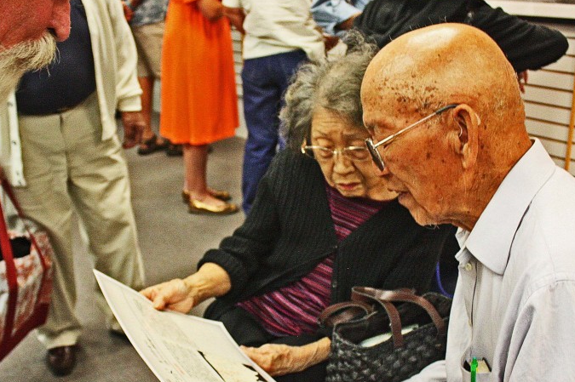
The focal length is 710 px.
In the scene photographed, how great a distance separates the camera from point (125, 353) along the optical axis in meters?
3.10

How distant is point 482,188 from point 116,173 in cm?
206

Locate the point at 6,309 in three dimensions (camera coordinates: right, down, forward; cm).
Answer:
(-103, 43, 252)

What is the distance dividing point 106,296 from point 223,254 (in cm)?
55

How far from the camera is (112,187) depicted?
2968mm

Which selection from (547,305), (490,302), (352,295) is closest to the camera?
(547,305)

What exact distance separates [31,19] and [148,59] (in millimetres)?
4816

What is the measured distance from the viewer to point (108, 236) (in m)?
3.02

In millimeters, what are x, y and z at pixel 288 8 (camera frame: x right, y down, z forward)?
(3, -1023, 3960)

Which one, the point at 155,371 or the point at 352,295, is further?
the point at 352,295

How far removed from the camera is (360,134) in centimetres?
179

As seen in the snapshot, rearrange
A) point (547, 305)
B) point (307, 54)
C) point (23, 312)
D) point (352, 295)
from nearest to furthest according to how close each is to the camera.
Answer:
point (547, 305), point (352, 295), point (23, 312), point (307, 54)

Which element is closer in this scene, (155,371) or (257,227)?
(155,371)

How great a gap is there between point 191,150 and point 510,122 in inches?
143

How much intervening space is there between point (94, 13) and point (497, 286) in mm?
1970

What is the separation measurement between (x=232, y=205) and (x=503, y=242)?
144 inches

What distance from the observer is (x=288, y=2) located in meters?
3.95

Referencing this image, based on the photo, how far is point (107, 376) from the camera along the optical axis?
2.92 metres

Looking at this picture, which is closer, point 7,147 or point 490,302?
point 490,302

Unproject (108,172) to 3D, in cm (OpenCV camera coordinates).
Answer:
(-75, -8, 292)

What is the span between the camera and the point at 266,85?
4.16 meters

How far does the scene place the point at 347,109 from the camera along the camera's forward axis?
1.78 meters

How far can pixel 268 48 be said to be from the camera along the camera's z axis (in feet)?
13.3
